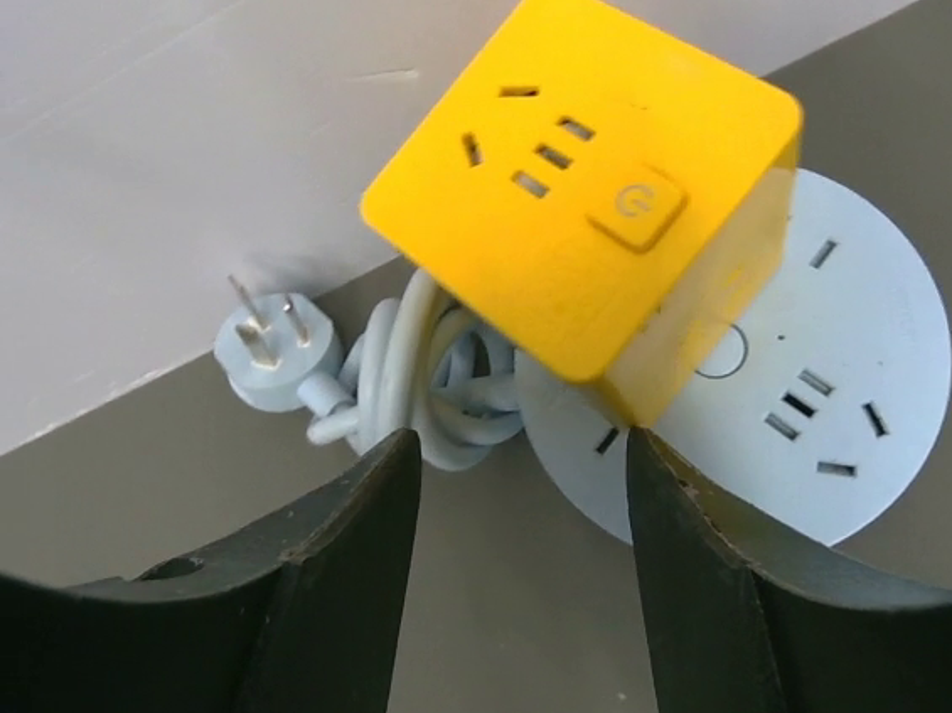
If the camera wanted to lean toward the round light-blue socket, which way would it lean, right or left? Right
To make the yellow cube near (582, 179)'s bounding box enclose the round light-blue socket as well, do you extend it on the right or left side? Right
